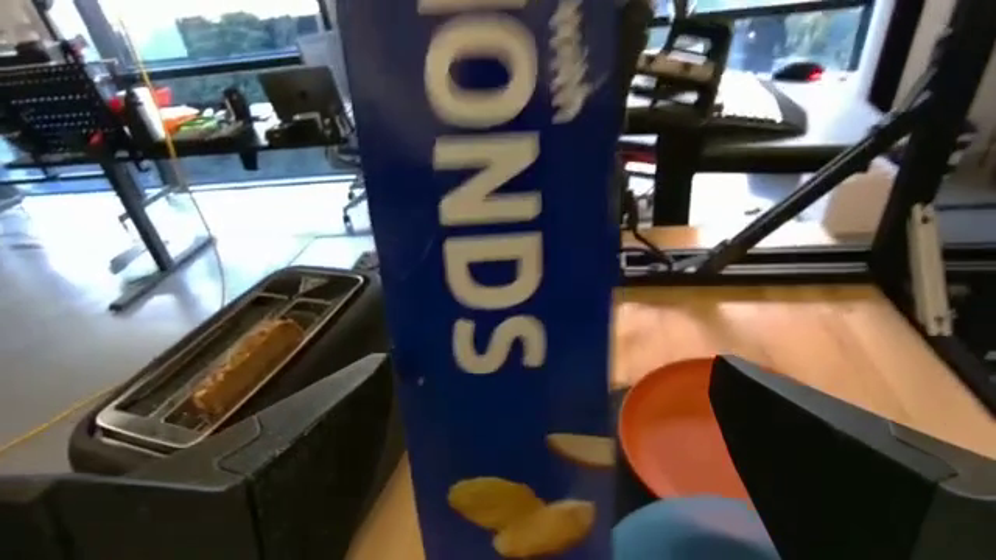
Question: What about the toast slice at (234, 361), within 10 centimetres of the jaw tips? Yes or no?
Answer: no

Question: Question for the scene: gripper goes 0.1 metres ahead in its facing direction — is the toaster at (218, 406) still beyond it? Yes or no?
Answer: yes

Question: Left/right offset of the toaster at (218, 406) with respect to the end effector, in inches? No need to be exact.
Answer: Roughly 7 inches to the left.

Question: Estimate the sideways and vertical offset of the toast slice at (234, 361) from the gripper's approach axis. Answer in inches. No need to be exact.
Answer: Go 7 inches to the left and 4 inches down.

